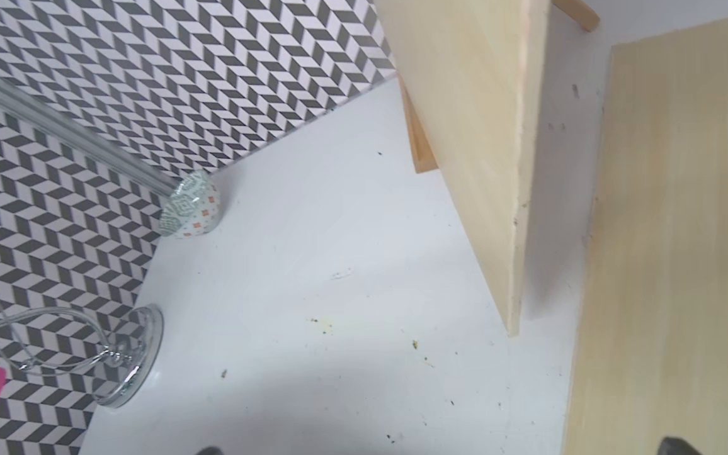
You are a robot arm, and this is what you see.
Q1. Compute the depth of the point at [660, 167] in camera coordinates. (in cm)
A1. 30.9 cm

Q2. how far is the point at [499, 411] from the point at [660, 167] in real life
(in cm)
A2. 21.5 cm

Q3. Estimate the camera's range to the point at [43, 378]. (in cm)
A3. 72.3 cm

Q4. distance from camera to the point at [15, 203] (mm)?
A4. 751 mm

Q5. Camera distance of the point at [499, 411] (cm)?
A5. 30.6 cm

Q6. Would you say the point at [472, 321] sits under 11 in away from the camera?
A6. nope

